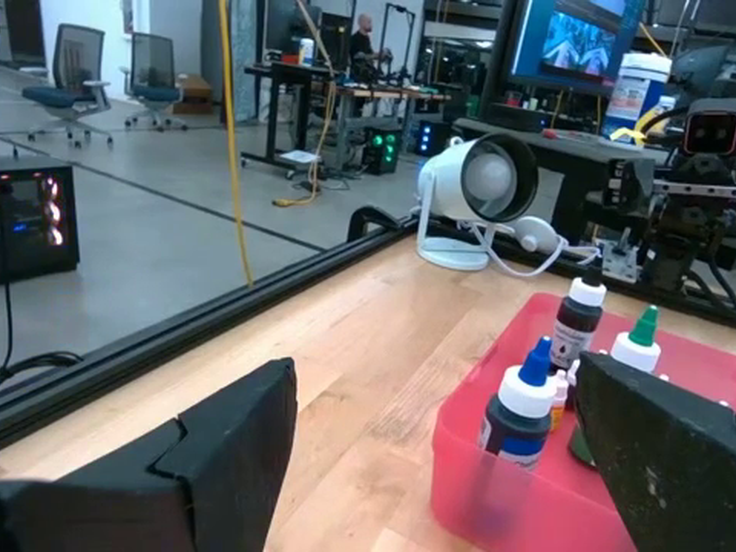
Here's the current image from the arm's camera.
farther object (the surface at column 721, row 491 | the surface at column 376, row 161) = surface at column 376, row 161
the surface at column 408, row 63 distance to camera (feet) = 14
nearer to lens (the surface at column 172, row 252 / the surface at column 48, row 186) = surface at column 48, row 186
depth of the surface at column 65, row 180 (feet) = 7
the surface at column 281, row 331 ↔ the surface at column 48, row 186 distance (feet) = 7
